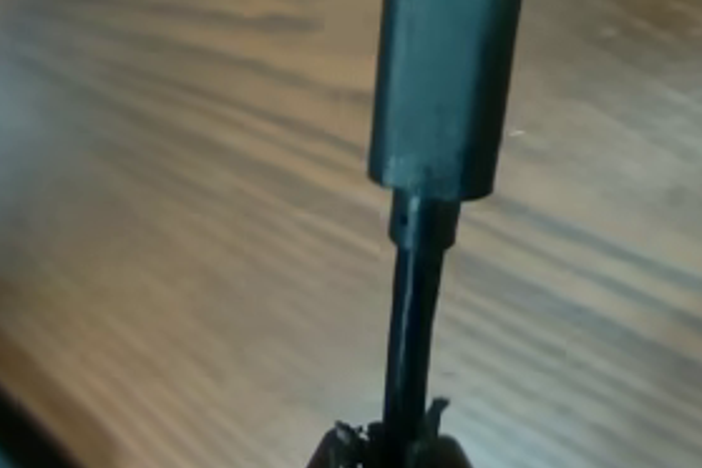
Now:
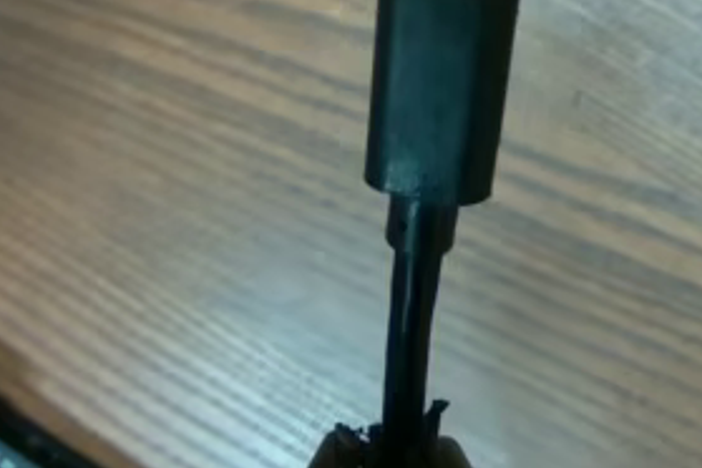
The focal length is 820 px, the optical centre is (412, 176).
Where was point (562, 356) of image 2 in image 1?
out of view
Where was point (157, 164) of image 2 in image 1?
[247, 251]
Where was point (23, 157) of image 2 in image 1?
[131, 239]
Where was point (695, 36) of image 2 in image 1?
out of view
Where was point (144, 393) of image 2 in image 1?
out of view
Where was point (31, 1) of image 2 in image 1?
[150, 92]
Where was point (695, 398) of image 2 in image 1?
out of view
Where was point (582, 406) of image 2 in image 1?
out of view
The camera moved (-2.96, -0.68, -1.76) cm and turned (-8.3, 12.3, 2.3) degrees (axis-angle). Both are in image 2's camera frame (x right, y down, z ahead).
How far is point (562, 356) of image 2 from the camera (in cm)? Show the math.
Match in image 1: out of view, so can't triangulate
Depth by eye ≈ 27.8 cm
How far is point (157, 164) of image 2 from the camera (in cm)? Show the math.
Match in image 1: (247, 251)
Lens distortion: small
Corrected for the turn = (247, 251) rotated by (8.3, -12.3, -2.3) degrees = (54, 143)
Shift in x = 54 − 157 = -103 px
Pixels from centre = 54 − 412 = -358 px
Depth = (focal length × move right − pixels from centre × move ahead) ÷ shift = (820 × (-2.96) − (-358) × (-1.76)) ÷ (-103) = (-2427.2 − 630.08) ÷ (-103) = -3057.28 ÷ (-103) = 29.7 cm
